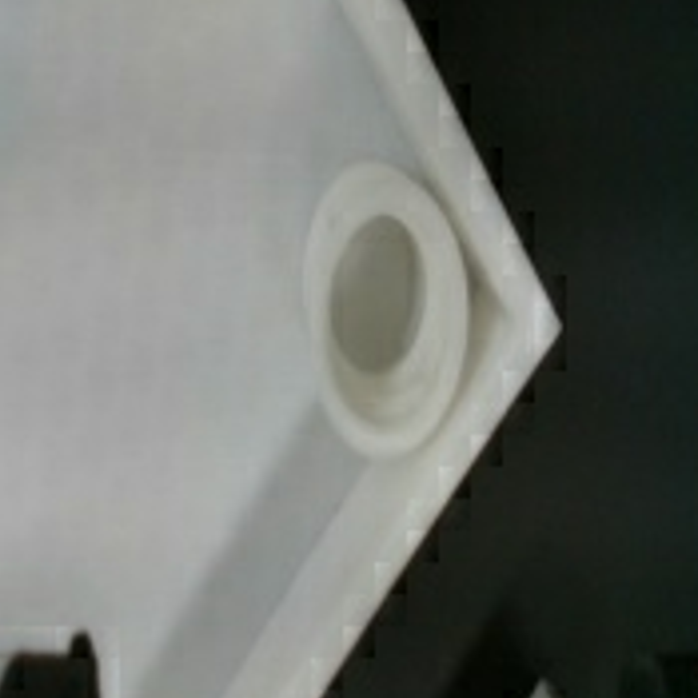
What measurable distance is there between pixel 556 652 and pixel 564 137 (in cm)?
7.9

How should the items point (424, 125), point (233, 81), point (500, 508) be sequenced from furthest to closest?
point (500, 508)
point (233, 81)
point (424, 125)

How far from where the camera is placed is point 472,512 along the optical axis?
0.552ft

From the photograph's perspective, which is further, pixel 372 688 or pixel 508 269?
pixel 372 688

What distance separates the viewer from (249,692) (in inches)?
6.47

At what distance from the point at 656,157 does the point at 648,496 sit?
5.1 centimetres

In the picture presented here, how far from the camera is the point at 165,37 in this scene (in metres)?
0.141

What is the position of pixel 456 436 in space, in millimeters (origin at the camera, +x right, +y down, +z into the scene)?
(23, 10, 133)

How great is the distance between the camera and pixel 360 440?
0.134 m

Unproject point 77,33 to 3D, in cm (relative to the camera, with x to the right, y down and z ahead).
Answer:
(-6.1, -4.0, 13.9)

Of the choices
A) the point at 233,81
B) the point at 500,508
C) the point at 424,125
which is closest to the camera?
the point at 424,125

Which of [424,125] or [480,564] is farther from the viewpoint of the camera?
[480,564]

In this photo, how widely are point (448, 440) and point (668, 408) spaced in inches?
2.87

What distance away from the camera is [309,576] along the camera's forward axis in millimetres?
163

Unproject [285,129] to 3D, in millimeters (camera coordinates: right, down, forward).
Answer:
(-15, -29, 147)

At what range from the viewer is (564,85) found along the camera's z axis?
156 mm

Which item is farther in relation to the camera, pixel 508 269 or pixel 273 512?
pixel 273 512

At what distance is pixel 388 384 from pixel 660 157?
7.6 cm

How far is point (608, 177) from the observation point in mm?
160

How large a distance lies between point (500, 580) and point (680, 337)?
2.29 inches

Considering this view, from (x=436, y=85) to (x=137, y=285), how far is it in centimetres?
7.5

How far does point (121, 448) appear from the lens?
15.4 centimetres

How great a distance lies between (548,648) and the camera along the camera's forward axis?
17.7 centimetres
